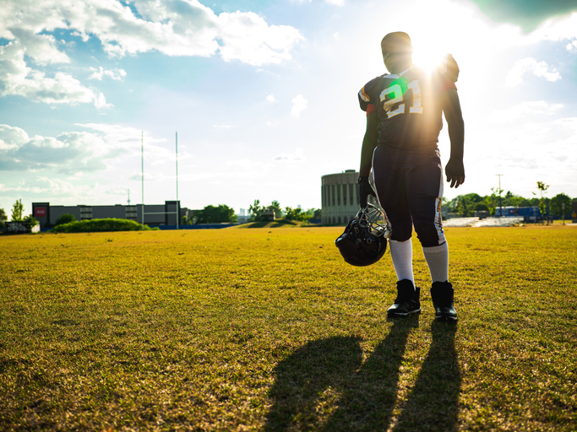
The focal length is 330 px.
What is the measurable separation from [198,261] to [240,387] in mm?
4597

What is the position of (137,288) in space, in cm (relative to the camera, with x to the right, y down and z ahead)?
(-164, 78, 359)

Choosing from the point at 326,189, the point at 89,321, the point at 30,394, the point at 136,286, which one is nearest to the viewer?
the point at 30,394

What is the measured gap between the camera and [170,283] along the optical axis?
12.6ft

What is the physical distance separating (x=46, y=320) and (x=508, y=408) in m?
2.88

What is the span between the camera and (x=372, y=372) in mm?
1502

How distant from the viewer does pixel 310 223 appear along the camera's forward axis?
74.2 meters

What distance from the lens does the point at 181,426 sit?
115cm

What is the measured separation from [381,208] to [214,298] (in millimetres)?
1711

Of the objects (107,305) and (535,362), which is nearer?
(535,362)

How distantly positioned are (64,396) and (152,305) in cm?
153

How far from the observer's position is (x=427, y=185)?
2.44m

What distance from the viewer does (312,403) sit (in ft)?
4.16

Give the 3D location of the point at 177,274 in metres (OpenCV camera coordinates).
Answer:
(-1.49, 0.79, 4.45)

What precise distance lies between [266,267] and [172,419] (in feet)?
12.4

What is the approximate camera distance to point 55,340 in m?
2.01

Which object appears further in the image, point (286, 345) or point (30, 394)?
point (286, 345)

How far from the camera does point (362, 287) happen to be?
11.2ft

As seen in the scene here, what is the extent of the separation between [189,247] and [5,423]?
750 centimetres

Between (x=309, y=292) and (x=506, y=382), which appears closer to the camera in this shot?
(x=506, y=382)

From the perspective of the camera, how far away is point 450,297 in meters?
2.32

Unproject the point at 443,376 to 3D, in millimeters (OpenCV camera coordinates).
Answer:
(681, 708, 1456)

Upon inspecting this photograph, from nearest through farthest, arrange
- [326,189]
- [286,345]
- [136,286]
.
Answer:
[286,345] → [136,286] → [326,189]
